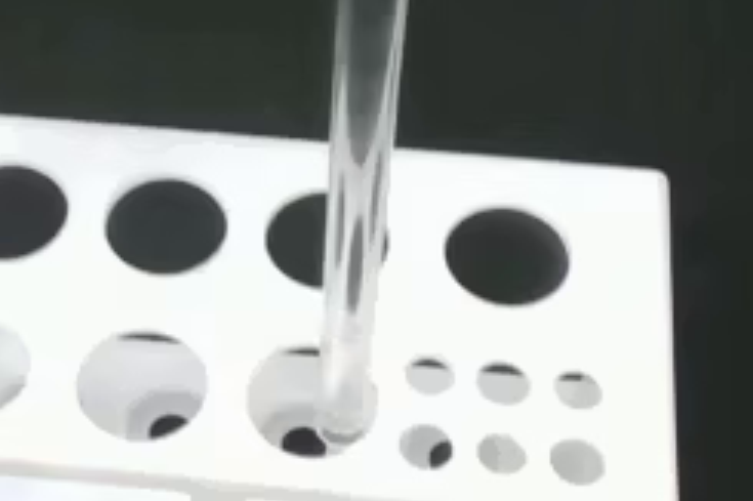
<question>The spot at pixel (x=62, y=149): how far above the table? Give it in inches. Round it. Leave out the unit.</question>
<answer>3</answer>
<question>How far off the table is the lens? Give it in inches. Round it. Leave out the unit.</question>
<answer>15</answer>
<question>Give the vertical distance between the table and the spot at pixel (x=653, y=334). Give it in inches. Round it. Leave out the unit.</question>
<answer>3</answer>
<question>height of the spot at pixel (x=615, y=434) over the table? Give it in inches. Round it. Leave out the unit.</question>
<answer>3</answer>
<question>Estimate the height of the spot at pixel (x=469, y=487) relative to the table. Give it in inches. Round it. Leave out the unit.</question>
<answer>3</answer>
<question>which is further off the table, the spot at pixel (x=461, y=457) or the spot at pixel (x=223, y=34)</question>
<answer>spot at pixel (x=461, y=457)</answer>
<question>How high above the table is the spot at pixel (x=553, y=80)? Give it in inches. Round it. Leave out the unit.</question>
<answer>0</answer>
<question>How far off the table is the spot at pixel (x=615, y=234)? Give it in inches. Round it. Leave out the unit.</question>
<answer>3</answer>
